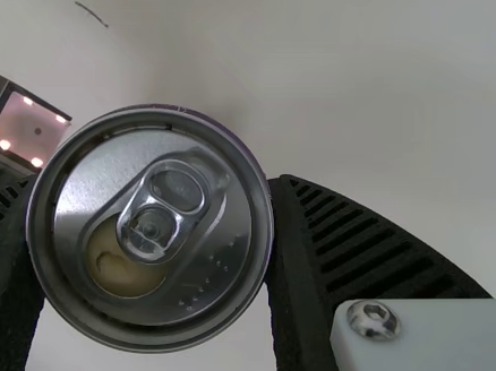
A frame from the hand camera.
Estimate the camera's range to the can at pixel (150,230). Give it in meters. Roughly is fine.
0.09

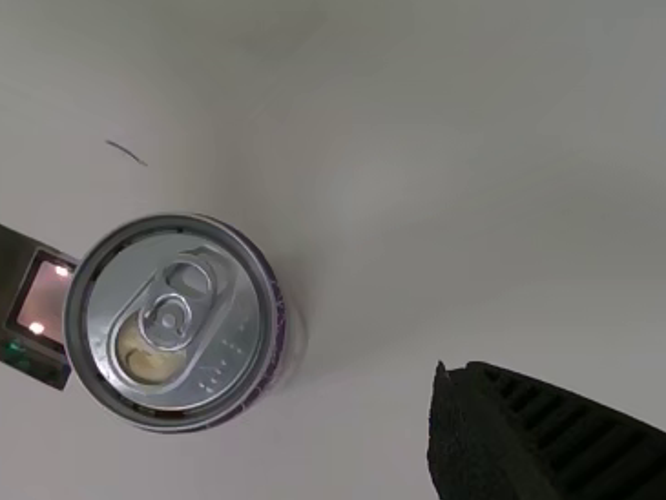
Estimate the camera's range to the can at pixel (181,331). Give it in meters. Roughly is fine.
0.18

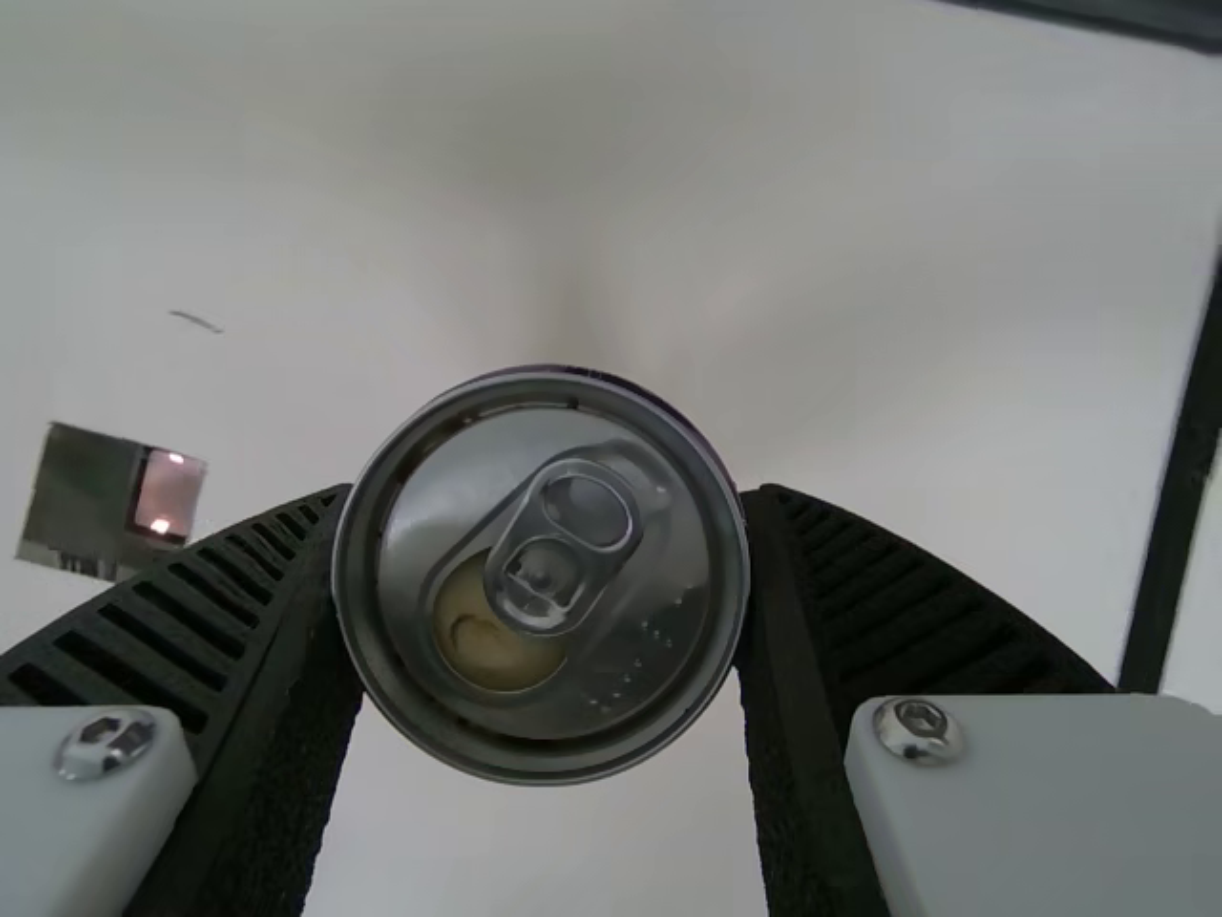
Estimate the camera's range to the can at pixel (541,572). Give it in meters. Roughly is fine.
0.09

